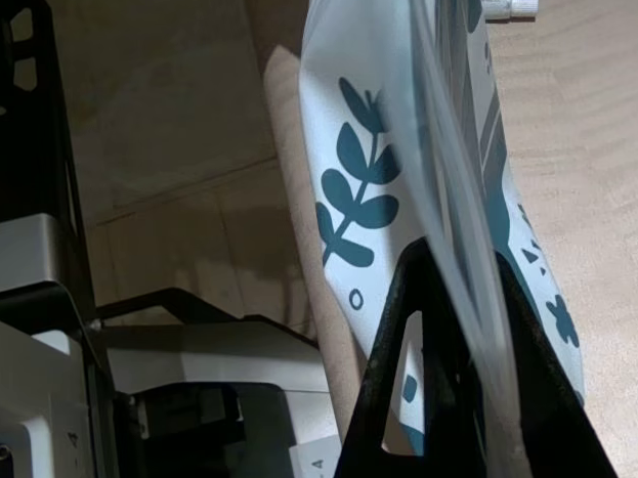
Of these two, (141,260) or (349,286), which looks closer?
(349,286)

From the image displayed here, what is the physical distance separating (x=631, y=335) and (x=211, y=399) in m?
0.63

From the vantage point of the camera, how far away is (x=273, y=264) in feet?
3.59

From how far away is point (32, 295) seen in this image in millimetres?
452

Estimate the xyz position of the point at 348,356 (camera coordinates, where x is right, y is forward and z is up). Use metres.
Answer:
(0.013, 0.269, -0.048)

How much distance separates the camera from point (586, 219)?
0.26 meters

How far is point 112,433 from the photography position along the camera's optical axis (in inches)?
17.96

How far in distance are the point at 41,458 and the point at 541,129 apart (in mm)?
311

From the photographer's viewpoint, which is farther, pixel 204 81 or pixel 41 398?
pixel 204 81

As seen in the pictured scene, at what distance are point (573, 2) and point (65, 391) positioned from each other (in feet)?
1.17

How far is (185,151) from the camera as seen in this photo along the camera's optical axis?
4.012ft

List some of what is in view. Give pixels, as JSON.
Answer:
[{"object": "bag", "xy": [391, 144]}]

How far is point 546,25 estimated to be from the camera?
30.8cm

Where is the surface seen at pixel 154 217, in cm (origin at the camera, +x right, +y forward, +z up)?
(-27.8, 118.2, 3.5)

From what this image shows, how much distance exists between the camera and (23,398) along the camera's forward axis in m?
0.36

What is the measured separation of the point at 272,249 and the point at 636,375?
35.14 inches

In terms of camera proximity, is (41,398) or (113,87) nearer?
(41,398)

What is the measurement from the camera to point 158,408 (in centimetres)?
81.6
